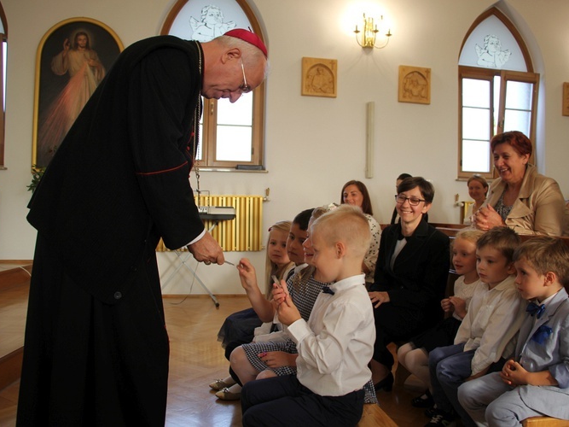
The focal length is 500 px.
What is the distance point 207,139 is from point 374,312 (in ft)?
15.8

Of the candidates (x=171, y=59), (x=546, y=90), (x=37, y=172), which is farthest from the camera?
(x=546, y=90)

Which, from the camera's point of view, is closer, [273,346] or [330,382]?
[330,382]

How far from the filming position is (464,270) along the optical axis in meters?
2.81

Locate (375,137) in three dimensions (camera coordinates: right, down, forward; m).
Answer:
(1.36, -1.14, 7.45)

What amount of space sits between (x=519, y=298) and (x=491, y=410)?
569mm

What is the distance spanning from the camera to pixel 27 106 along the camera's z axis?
22.3 ft

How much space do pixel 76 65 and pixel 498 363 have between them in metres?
6.56

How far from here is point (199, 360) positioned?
3.89 meters

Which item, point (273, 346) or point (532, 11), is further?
point (532, 11)

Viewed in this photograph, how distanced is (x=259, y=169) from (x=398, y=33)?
297cm

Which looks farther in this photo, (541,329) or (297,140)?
(297,140)

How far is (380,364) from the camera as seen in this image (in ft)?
10.1

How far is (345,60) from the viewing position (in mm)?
7346

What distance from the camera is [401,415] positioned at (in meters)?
2.81

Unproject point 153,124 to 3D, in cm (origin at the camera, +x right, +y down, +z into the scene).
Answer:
(-42, -29, 163)

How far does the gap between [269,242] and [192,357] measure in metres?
1.45

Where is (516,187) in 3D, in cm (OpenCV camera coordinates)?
(154, -17, 328)

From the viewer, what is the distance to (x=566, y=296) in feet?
6.65

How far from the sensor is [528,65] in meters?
8.18

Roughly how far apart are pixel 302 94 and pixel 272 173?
4.03ft

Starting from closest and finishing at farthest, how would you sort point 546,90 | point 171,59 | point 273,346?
point 171,59, point 273,346, point 546,90

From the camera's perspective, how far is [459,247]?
9.24 feet
